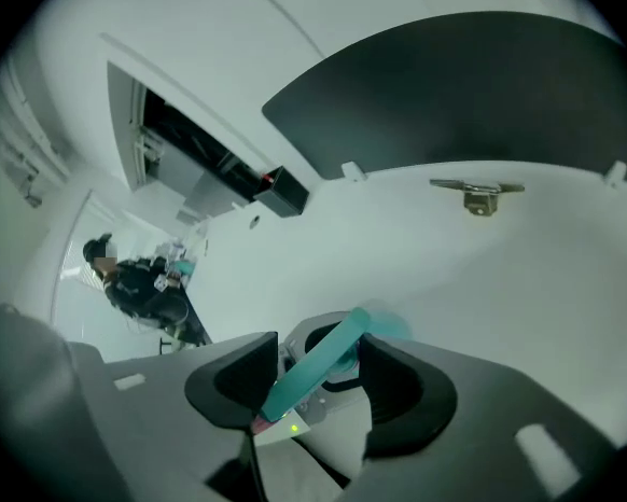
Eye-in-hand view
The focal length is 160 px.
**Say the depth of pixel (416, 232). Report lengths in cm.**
24.0 cm

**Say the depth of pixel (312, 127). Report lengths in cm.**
26.2 cm

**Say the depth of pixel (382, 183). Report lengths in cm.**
32.1 cm

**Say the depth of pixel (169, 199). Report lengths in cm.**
192.4 cm

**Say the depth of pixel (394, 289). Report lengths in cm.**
22.8 cm

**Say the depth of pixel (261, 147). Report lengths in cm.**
62.2 cm

